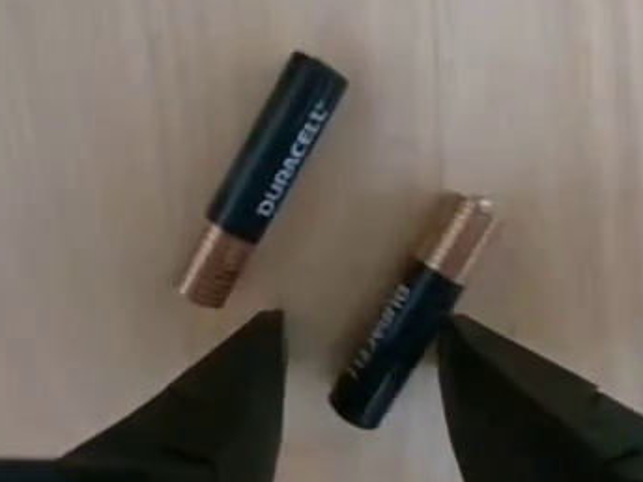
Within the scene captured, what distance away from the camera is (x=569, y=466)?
0.064 m

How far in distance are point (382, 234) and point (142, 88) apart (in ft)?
0.147

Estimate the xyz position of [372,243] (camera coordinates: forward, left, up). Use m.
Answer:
(0.102, -0.008, 0.000)

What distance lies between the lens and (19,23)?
9.0cm

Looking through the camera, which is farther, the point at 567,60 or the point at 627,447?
the point at 567,60

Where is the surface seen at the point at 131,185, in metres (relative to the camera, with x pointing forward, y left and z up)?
(0.096, 0.030, 0.009)

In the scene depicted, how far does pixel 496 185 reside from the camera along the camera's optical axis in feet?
0.331

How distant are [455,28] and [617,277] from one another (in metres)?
0.051

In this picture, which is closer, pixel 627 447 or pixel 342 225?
pixel 627 447

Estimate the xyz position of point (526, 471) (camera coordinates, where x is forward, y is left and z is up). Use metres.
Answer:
(0.074, -0.025, -0.028)

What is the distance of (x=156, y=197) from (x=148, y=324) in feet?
0.070

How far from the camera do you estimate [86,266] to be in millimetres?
98

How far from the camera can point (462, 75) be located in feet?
0.317

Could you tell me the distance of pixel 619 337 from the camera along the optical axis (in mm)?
109

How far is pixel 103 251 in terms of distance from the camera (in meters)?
0.098

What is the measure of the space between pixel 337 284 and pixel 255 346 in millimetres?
21

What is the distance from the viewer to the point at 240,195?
0.094 metres

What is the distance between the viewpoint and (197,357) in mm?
103

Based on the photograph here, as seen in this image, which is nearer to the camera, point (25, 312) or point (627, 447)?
point (627, 447)

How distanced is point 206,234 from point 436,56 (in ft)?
0.151

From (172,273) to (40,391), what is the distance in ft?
0.099
